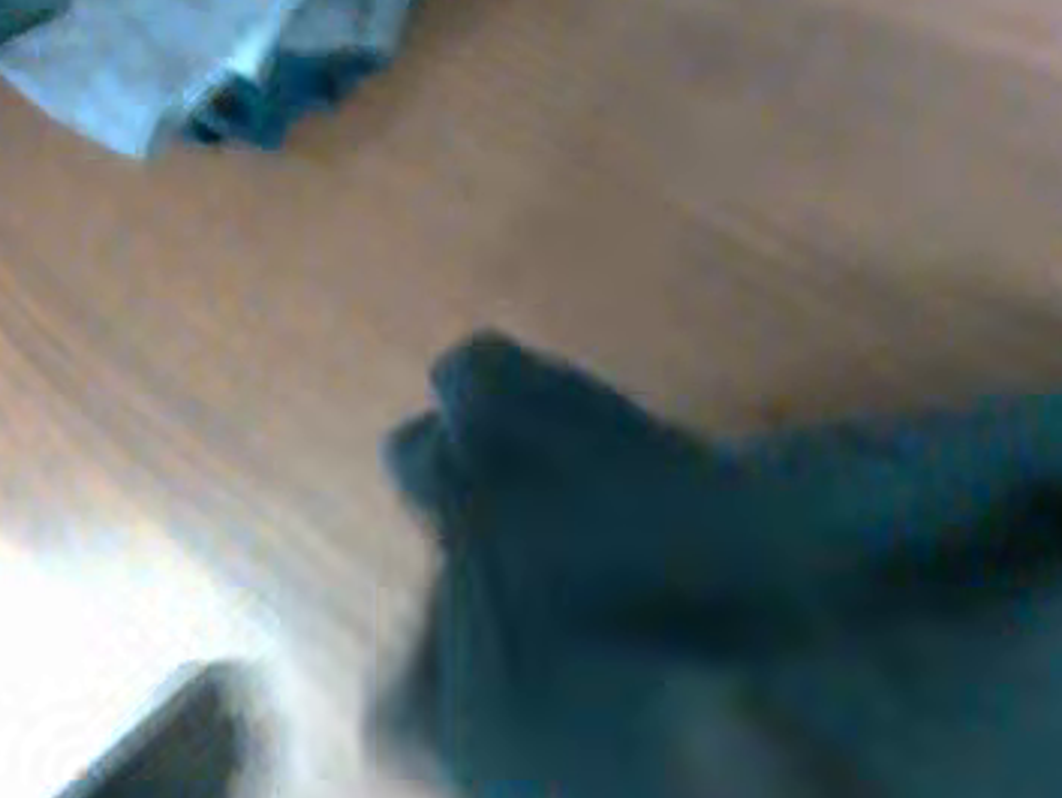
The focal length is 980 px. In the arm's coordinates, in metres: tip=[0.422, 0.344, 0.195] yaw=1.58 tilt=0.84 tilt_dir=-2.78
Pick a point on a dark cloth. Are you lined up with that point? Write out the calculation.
Dark cloth: pixel (997, 648)
Going straight down, the gripper lands at: (726, 709)
Offset right in the image ≈ 0.070 m
Offset up in the image ≈ 0.014 m
Image right, in the arm's axes = (cos(yaw), sin(yaw)) = (cos(1.58), sin(1.58)) = (-0.009, 1.000)
Image up, in the arm's axes = (-sin(yaw), cos(yaw)) = (-1.000, -0.009)
Move = offset right × image right + offset up × image up = 0.070 × (-0.009, 1.000) + 0.014 × (-1.000, -0.009) = (-0.015, 0.070) m
Target = tip + move = (0.422, 0.344) + (-0.015, 0.070) = (0.407, 0.414) m
Distance to move = √((-0.015)² + 0.070²) = 0.072 m
Lined up (within 0.02 m)? 0.072 ≥ 0.02, so no
